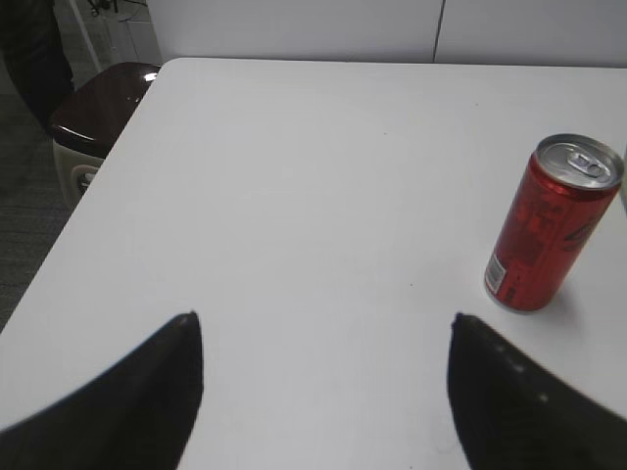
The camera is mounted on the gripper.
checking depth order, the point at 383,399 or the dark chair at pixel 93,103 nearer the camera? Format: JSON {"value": "point at 383,399"}
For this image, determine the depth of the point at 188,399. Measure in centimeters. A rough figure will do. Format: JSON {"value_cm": 11}
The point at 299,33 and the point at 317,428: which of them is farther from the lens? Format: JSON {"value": "point at 299,33"}
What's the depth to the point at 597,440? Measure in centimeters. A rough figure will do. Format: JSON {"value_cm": 7}
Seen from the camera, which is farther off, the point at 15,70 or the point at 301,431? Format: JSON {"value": "point at 15,70"}
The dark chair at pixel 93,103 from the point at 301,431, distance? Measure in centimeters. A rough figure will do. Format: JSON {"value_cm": 72}
